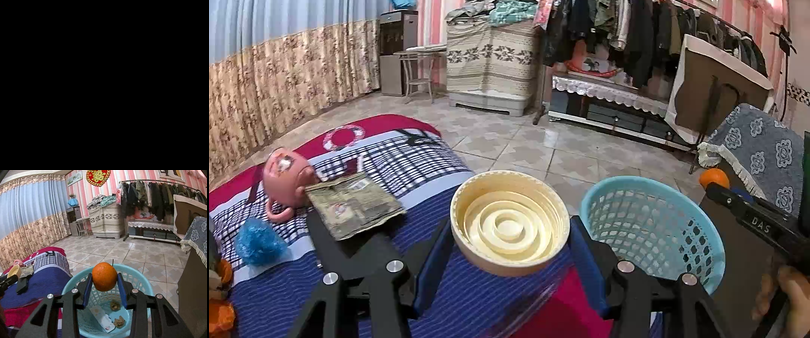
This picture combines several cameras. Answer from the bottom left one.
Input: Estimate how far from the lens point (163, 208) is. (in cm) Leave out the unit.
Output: 106.3
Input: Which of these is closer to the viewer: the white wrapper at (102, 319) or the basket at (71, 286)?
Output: basket
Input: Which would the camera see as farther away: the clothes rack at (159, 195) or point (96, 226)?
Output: point (96, 226)
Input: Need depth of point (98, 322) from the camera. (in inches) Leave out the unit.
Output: 11.3
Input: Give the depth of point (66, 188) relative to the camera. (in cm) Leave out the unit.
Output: 220.7
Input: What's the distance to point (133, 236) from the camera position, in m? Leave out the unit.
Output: 1.758
